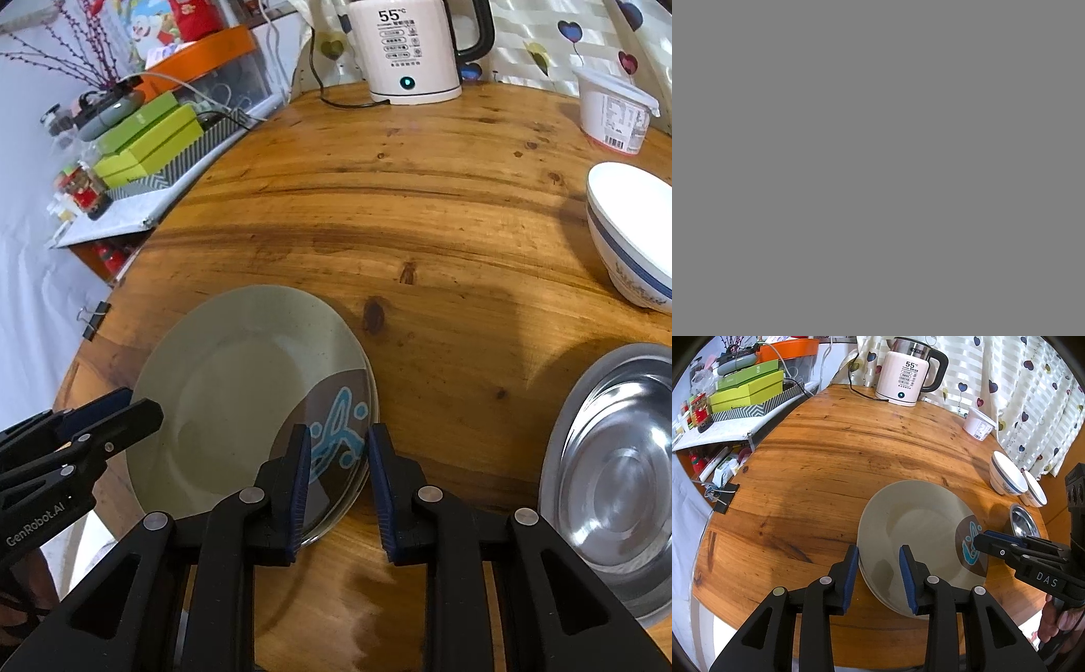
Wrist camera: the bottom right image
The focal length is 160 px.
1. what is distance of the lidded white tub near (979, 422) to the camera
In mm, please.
373
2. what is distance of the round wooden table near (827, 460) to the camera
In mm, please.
219
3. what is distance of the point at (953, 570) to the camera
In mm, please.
139
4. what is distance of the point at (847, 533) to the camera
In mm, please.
166
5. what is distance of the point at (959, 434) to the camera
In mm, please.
396
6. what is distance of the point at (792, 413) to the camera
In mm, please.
287
